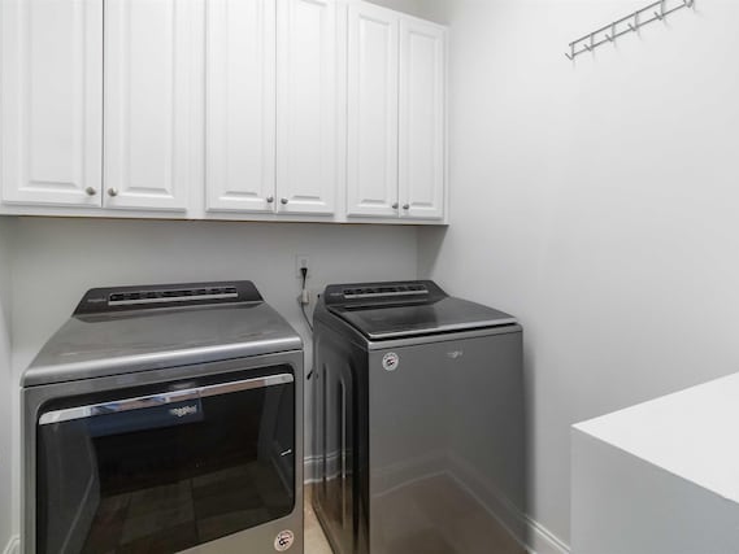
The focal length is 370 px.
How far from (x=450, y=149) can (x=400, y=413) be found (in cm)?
138

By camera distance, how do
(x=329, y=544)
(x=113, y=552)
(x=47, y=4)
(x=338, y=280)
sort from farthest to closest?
1. (x=338, y=280)
2. (x=329, y=544)
3. (x=47, y=4)
4. (x=113, y=552)

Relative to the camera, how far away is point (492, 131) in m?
1.68

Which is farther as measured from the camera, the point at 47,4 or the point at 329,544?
the point at 329,544

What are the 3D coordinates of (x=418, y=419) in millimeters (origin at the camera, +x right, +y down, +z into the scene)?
(176, 505, 1297)

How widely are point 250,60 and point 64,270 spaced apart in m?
1.15

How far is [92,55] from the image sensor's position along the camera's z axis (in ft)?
4.21

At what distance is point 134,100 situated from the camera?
1.35m

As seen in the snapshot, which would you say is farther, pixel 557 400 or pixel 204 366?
pixel 557 400

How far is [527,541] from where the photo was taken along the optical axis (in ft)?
4.96

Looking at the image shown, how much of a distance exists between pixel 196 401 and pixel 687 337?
4.68 ft

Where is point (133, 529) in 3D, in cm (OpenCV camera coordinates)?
(-65, 70, 104)

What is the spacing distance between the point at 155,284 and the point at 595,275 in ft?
5.86

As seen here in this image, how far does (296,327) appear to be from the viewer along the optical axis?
77.4 inches

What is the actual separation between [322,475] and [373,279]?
3.41 ft

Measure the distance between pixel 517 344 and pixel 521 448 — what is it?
426 mm

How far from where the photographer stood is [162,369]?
1.03m

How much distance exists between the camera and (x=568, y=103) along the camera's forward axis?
1.34m

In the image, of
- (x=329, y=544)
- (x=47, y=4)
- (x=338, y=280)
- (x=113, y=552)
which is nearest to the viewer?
(x=113, y=552)

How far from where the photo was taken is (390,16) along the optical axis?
1761 mm

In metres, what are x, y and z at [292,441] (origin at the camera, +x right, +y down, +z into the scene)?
(-0.25, 0.53, 1.20)

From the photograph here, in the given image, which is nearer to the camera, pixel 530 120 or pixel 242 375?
pixel 242 375

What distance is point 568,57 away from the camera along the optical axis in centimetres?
134
